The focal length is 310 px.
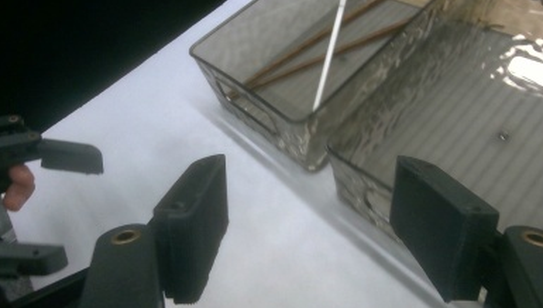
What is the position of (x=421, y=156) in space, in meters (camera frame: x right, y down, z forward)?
(0.128, 0.002, 0.258)

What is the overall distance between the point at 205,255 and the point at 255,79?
304 millimetres

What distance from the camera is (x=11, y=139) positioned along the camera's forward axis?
218mm

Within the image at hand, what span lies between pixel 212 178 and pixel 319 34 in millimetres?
329

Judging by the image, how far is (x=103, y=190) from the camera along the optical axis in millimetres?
327

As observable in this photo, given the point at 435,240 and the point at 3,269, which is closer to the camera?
the point at 435,240

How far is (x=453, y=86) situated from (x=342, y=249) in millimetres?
190

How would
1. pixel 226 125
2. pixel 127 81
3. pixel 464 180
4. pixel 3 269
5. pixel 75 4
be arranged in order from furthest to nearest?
pixel 75 4 > pixel 127 81 > pixel 226 125 > pixel 464 180 > pixel 3 269

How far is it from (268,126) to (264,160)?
3.7 cm

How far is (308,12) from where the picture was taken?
37.5cm

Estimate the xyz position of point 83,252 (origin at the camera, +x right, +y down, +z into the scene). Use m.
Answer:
(-0.176, 0.092, 0.292)

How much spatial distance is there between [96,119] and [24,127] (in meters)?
0.167

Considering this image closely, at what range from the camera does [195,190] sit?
7.6cm

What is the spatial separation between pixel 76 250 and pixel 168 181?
0.344 ft

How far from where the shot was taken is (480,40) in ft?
1.014

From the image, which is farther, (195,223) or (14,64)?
(14,64)

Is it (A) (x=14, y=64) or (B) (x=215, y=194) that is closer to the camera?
(B) (x=215, y=194)

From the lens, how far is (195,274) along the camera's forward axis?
0.225 ft

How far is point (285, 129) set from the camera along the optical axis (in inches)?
9.29

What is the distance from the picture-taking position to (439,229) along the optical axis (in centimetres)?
7.7

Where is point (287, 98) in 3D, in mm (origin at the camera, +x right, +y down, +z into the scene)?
(17, -60, 333)

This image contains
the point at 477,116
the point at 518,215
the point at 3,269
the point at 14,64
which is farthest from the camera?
the point at 14,64

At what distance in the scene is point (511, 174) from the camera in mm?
231
